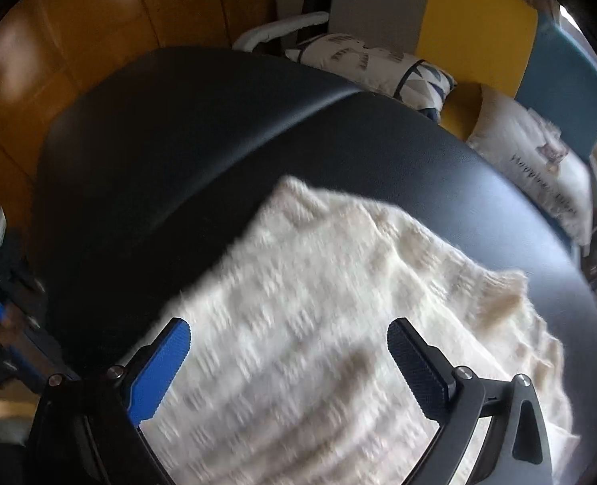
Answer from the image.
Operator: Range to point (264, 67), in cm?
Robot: 31.3
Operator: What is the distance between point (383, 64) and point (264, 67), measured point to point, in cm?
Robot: 39.9
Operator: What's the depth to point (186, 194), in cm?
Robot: 19.9
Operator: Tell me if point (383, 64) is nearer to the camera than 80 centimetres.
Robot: Yes.
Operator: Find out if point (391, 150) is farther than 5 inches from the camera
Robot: Yes.
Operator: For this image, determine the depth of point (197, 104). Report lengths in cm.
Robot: 27.2
